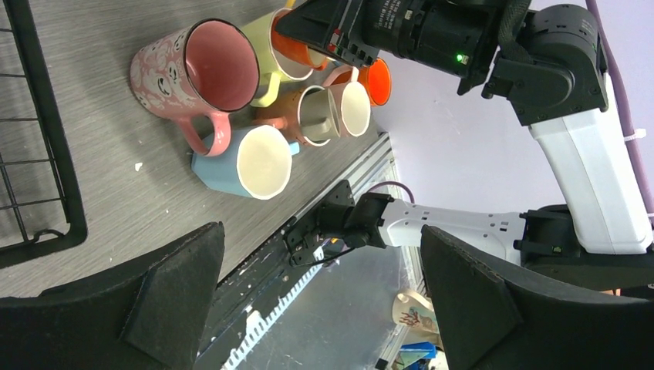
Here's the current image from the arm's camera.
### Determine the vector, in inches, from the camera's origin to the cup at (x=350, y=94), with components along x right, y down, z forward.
(1.4, -5.5, 19.8)

